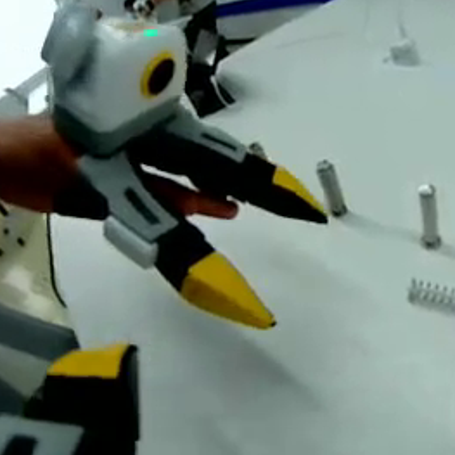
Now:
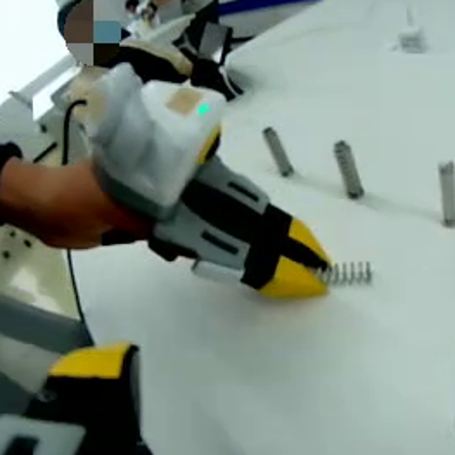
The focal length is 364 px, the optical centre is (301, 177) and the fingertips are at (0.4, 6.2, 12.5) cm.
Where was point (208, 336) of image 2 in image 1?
[198, 348]
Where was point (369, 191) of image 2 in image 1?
[351, 210]
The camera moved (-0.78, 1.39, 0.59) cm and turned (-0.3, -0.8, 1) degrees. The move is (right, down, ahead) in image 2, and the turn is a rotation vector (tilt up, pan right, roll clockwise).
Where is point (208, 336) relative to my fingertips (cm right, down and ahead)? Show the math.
Match in image 1: (198, 348)
Lens distortion: too large to triangulate
Estimated depth ≈ 26.2 cm
Right of the camera ≈ -7.4 cm
Down from the camera ≈ 12.6 cm
From the fingertips = (right, down, depth) − fingertips = (-7.4, 12.6, 26.2) − (0.4, 6.2, 12.5) = (-7.8, 6.4, 13.7) cm
Is that point where the fingertips would close? no
